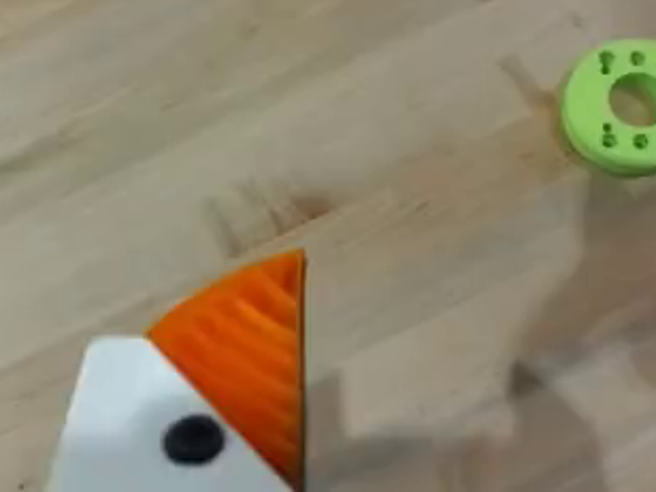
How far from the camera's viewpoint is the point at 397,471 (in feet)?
1.52

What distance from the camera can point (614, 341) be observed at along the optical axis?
1.589ft

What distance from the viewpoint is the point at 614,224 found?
507 mm

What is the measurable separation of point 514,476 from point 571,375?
71 millimetres

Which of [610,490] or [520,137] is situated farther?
[520,137]

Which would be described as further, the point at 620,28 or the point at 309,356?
the point at 620,28

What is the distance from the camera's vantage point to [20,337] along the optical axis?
49.4 centimetres

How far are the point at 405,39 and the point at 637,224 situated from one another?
0.20 metres

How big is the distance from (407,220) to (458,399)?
11.9 centimetres

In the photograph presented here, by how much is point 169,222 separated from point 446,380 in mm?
207

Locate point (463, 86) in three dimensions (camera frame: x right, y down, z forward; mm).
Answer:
(92, -109, 539)

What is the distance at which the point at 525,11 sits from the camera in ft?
1.82

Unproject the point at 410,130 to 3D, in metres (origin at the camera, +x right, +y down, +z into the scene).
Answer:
(0.055, -0.077, 0.530)

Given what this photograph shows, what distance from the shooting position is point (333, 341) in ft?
1.60

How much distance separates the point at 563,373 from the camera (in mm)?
479

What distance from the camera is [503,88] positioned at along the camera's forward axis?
537 millimetres

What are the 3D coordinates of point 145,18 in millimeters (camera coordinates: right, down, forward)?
(-132, -165, 561)

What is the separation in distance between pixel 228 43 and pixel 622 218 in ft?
0.96

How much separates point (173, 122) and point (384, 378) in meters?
0.23

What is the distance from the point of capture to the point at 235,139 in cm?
53.2
